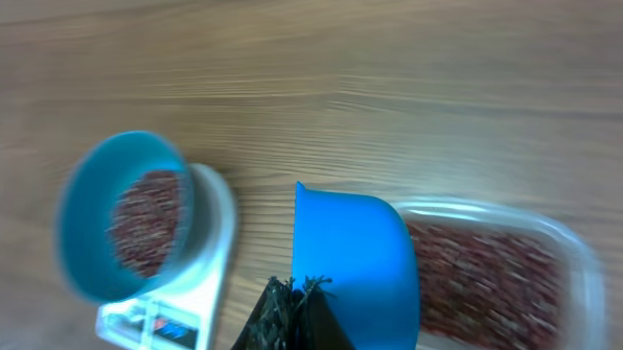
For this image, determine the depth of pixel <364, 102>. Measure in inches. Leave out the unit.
14.9
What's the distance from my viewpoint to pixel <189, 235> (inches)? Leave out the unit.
11.9
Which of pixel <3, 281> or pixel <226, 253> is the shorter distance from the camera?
pixel <226, 253>
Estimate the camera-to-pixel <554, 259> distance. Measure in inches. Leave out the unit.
9.9
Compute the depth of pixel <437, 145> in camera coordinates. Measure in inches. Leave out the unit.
13.4
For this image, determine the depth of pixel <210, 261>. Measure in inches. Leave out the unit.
14.2
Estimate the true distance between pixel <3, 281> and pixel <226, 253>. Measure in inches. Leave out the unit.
15.9
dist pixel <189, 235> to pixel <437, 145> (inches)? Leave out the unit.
9.9
